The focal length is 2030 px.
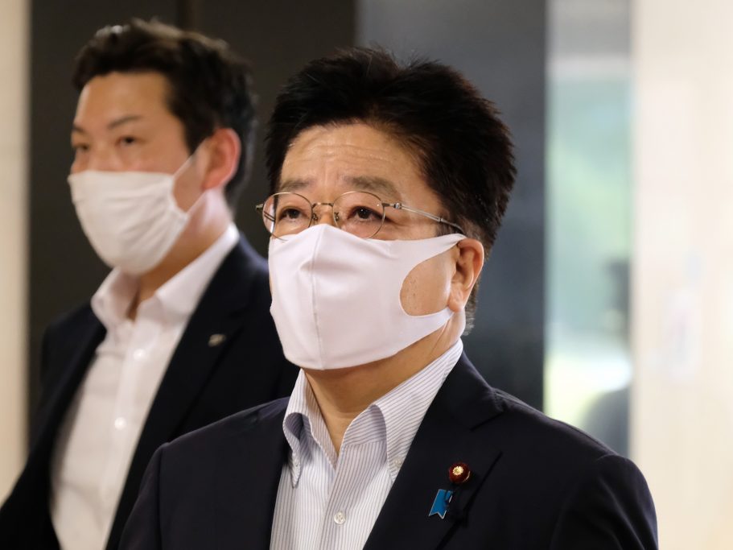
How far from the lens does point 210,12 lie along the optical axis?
18.5 feet

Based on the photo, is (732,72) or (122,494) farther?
(732,72)

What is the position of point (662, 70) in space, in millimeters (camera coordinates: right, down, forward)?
(870, -601, 5958)

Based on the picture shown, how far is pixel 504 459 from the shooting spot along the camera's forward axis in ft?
9.42

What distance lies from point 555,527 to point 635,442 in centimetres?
326

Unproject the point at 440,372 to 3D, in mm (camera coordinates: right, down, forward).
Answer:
(116, 152, 3166)

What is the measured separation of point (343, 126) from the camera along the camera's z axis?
314cm

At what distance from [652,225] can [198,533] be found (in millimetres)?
3030

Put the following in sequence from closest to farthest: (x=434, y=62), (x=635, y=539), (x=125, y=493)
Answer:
(x=635, y=539)
(x=434, y=62)
(x=125, y=493)

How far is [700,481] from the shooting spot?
604 centimetres

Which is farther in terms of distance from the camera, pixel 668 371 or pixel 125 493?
pixel 668 371

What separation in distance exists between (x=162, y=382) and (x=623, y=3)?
6.77 ft

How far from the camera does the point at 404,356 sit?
314 centimetres

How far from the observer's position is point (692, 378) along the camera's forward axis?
6.00 metres

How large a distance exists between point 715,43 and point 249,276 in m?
1.93

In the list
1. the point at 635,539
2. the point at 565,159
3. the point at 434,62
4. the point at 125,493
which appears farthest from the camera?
the point at 565,159

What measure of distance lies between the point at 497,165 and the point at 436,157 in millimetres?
154

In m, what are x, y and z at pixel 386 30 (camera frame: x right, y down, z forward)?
(0.05, -0.63, 5.21)

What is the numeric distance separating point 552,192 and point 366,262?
103 inches

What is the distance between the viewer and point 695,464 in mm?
6044

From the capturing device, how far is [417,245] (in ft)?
10.2

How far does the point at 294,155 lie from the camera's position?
319cm

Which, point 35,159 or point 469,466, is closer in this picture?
point 469,466
